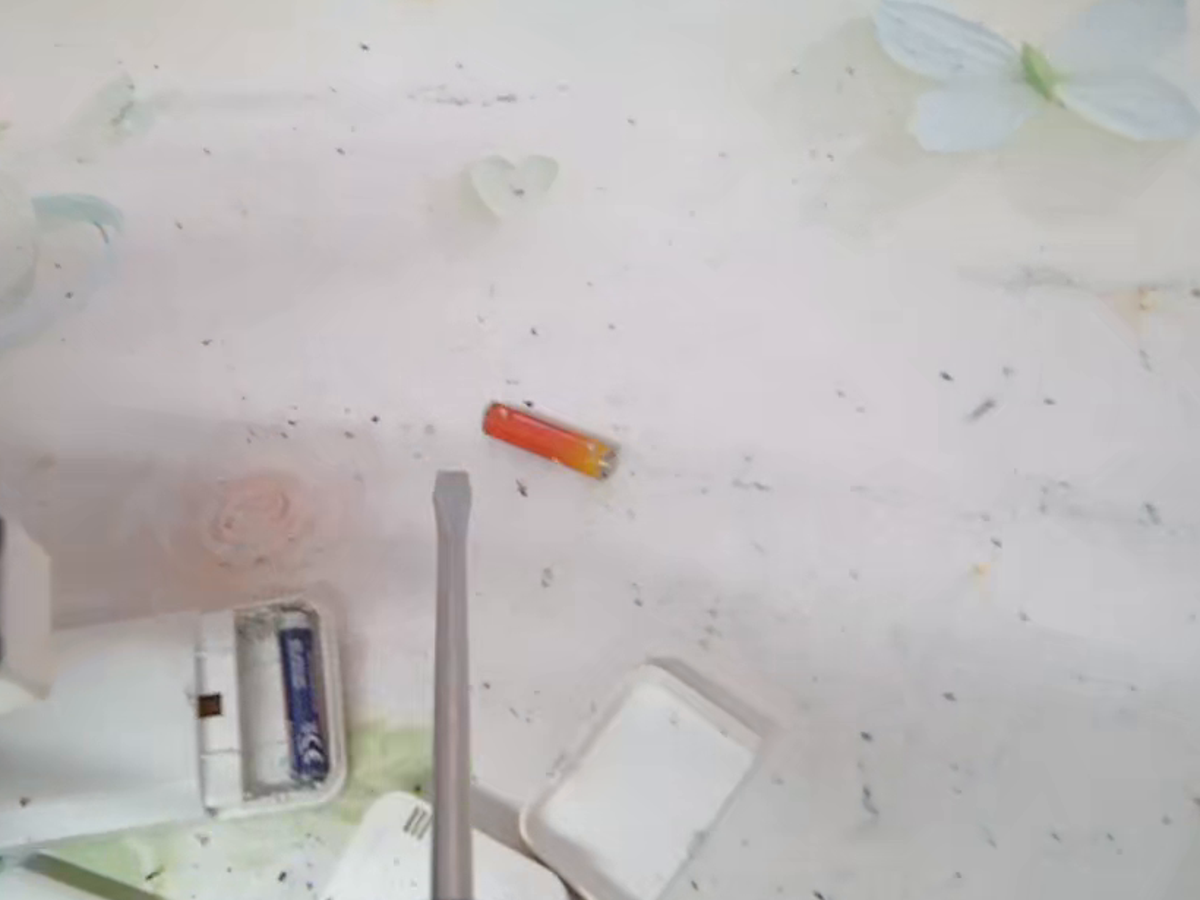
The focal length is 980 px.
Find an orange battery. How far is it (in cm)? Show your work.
Location: (564, 445)
Opposite edges: (484, 414), (613, 464)
Size in the image = √((613 − 484)² + (464 − 414)²) = 138 px
True size ≈ 4.4 cm
Depth = focal length × true size ÷ size in the image = 980 × 4.4 ÷ 138 = 31.2 cm
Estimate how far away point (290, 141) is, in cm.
41.3
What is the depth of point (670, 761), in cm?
24.9
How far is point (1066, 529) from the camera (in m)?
0.262
